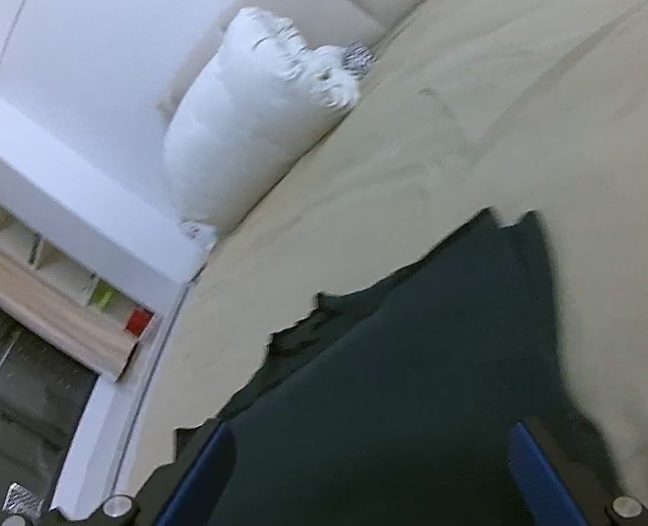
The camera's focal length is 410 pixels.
From the camera, how far is the surface at <565, 146>? Roughly is fine. -> 26 centimetres
From the camera, how far is the surface at <70, 444>? Roughly is fine. -> 195 centimetres
From the camera, how far is the surface at <481, 323>? Roughly is fine. -> 22 centimetres
From the camera, how far is the surface at <528, 145>? Roughly is fine. -> 30 centimetres
From the camera, how far is the surface at <504, 501>? Roughly is fine. -> 14 centimetres
